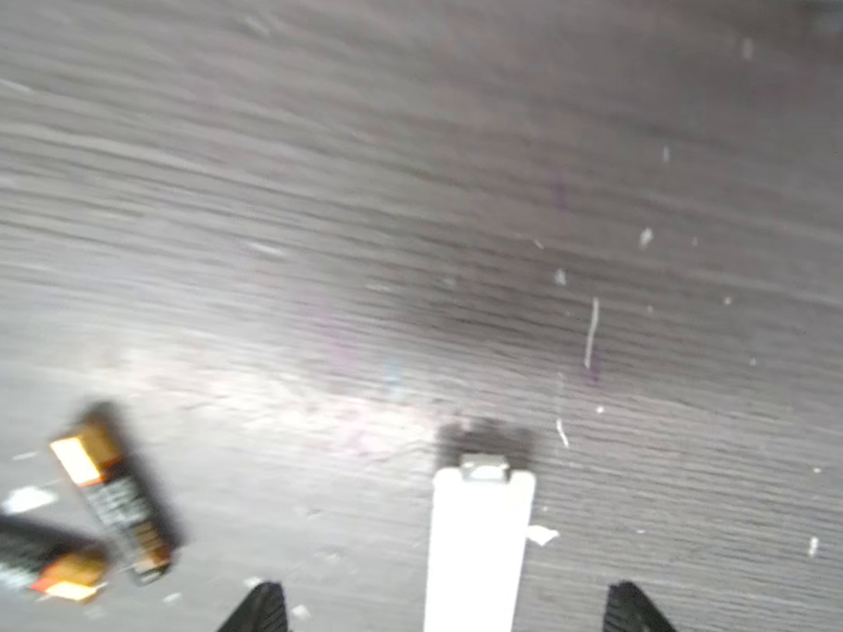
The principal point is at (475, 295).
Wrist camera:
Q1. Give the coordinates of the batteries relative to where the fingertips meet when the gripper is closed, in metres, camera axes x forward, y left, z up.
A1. (0.037, 0.082, 0.006)

